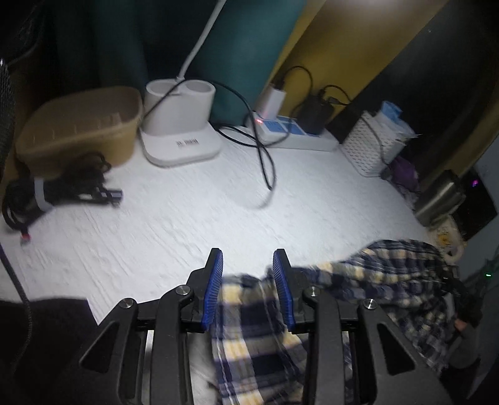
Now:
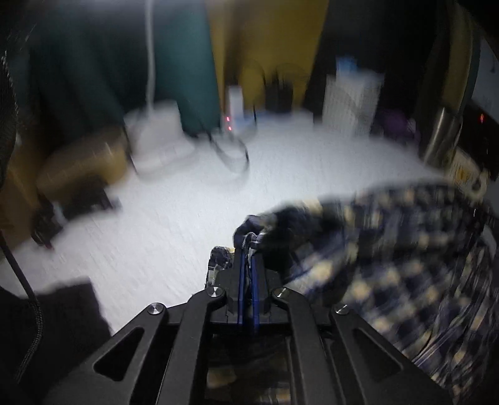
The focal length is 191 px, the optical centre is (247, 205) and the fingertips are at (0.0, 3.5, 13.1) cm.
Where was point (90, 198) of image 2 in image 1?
[83, 177]
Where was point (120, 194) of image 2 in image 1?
[123, 182]
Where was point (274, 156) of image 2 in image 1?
[298, 180]
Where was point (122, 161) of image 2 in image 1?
[131, 138]
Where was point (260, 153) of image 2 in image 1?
[286, 171]
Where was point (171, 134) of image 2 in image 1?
[196, 120]
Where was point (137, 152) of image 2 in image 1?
[150, 132]
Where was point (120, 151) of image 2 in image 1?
[133, 126]
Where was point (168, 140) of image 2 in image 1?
[191, 128]
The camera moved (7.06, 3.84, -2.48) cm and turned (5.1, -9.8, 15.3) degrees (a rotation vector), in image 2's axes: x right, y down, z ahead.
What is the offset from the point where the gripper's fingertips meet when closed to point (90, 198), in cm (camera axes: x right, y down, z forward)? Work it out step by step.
Match in image 1: (83, 177)
Lens distortion: too large to triangulate
Depth: about 19.9 cm
Right of the camera: about -21.9 cm
Down from the camera: about -0.9 cm
Offset = (right, down, depth) - fingertips = (-21.9, -0.9, 19.9) - (0.0, 3.5, 13.1) = (-21.9, -4.4, 6.8) cm
Is that point where the fingertips would close? no
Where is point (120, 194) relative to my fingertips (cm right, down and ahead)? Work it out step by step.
Match in image 1: (123, 182)
Lens distortion: too large to triangulate
Depth: about 21.1 cm
Right of the camera: about -16.7 cm
Down from the camera: about -1.5 cm
Offset = (right, down, depth) - fingertips = (-16.7, -1.5, 21.1) - (0.0, 3.5, 13.1) = (-16.7, -5.0, 8.0) cm
Is that point where the fingertips would close? no
